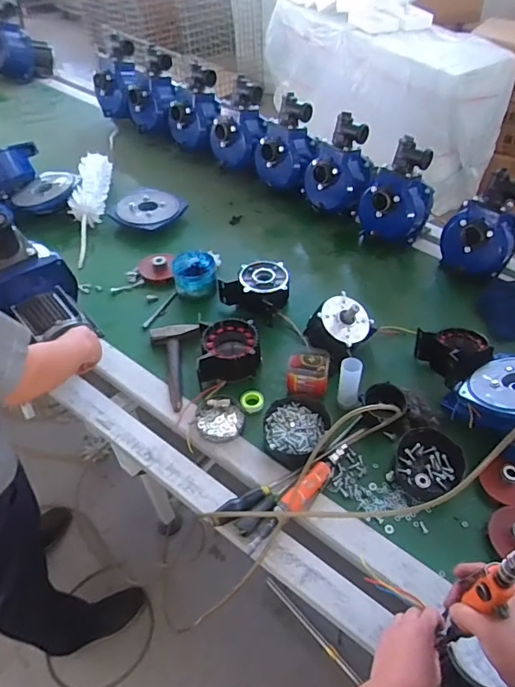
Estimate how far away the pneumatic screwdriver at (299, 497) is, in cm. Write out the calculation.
Opposite edges: (348, 448), (251, 546)
Actual size across the view ≈ 26.7 cm
Size in the image = √((348 - 251)² + (546 - 448)²) = 138 px
Focal length ≈ 480 px
Depth = focal length × actual size / size in the image = 480 × 26.7 / 138 = 92.9 cm
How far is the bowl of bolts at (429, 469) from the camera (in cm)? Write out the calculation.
Opposite edges: (425, 427), (425, 502)
Actual size across the view ≈ 15.5 cm
Size in the image = 502 - 427 = 75 px
Depth = focal length × actual size / size in the image = 480 × 15.5 / 75 = 99.2 cm
